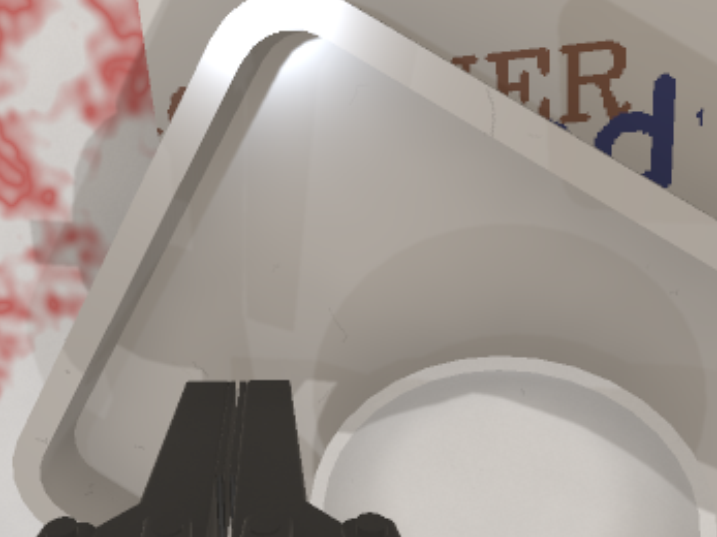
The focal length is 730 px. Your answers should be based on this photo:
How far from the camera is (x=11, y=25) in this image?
161 mm

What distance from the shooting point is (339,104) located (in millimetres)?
154

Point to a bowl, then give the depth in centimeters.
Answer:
[532, 515], 17.3 centimeters

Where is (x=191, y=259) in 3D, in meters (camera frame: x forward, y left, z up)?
(0.167, 0.039, 0.002)

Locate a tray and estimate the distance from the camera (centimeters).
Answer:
[490, 253], 16.0 centimeters

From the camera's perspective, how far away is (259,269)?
0.547ft

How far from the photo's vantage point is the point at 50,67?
16.3 centimetres

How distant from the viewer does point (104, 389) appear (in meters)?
0.180

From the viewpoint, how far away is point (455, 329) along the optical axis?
0.166 meters

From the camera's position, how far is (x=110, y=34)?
160 mm

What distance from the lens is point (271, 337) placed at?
17.1cm
